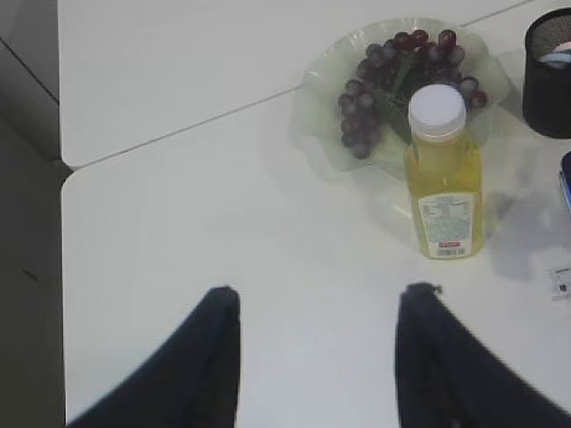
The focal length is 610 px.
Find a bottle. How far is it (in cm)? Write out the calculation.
Position in the image: (444, 157)
Edge pixels: (406, 173), (481, 171)
Span in pixels = sqrt((481 - 406)**2 + (173 - 171)**2) = 75 px
Real span ~ 5.7 cm
Distance = focal length * real span / span in pixels = 610 * 5.7 / 75 = 46.4 cm
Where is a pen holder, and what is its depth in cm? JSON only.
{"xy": [565, 100], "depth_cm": 57.6}
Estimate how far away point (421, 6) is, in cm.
77.5
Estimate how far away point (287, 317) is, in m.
0.589
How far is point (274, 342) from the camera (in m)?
0.579
